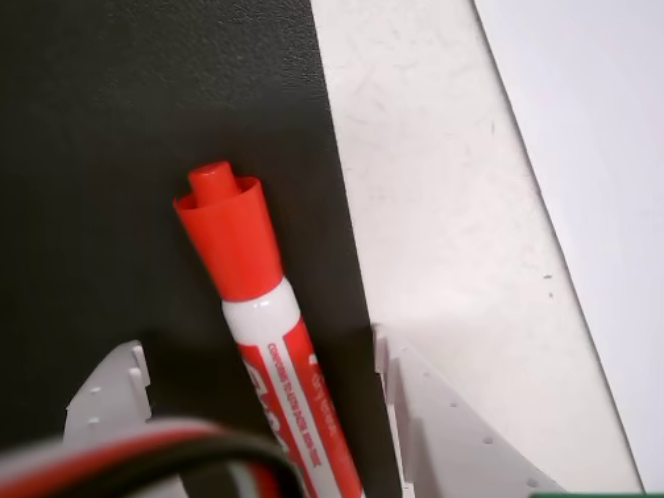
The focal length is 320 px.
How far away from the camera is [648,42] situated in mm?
65

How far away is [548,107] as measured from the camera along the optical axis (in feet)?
0.230

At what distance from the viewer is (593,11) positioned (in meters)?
0.064

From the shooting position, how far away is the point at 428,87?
70 mm

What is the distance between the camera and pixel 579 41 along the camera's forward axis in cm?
6.6

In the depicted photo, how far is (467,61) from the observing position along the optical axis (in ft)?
0.224

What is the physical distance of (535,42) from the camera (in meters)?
0.066

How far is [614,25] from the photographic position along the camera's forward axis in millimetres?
65

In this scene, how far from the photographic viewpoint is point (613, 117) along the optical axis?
0.231ft
